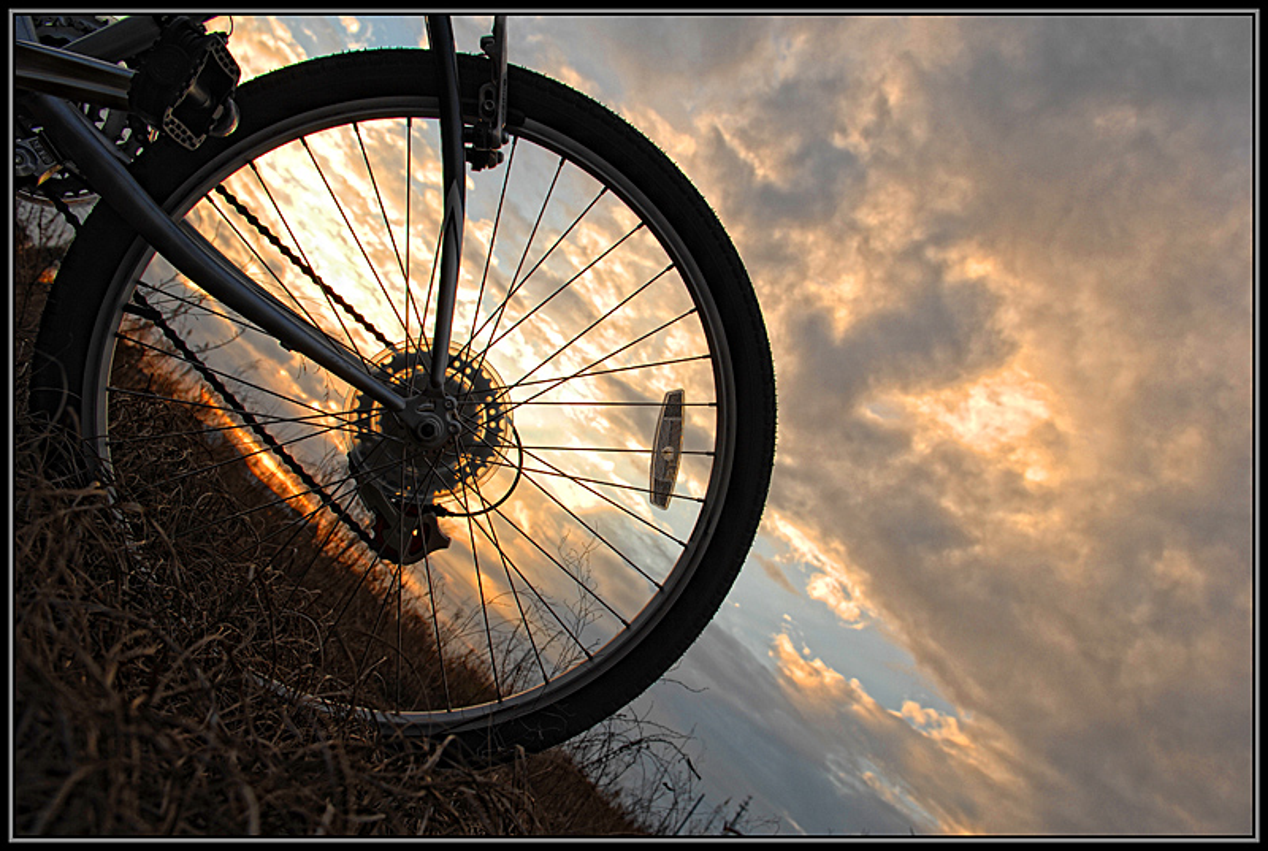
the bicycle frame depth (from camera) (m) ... 0.594
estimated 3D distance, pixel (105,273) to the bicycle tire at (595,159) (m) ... 0.438
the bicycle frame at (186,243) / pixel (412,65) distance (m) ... 0.239
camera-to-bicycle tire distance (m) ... 0.666
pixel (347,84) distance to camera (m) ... 0.631
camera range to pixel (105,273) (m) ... 0.640
